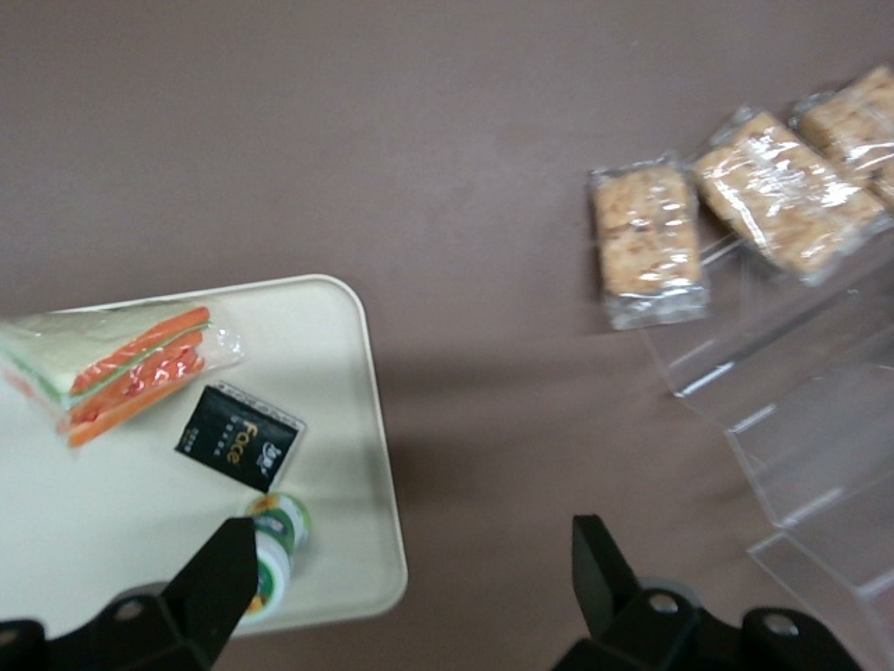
Weighing the black Face packet near <238, 434> against the tray near <113, 513>, the one closer to the hand is the black Face packet.
